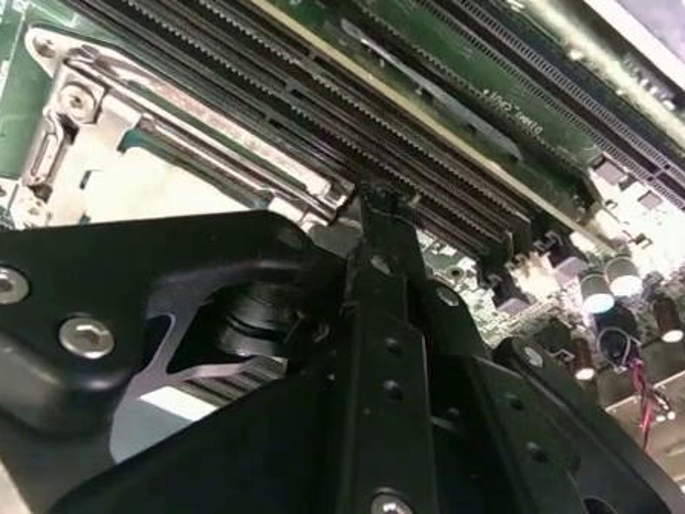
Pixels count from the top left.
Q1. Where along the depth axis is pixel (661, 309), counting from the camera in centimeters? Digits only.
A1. 17.9

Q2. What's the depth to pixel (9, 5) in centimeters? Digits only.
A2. 13.9

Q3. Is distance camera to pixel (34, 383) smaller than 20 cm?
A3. yes

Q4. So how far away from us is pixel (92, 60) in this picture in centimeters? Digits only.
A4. 14.4

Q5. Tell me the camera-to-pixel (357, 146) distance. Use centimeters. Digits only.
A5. 15.2

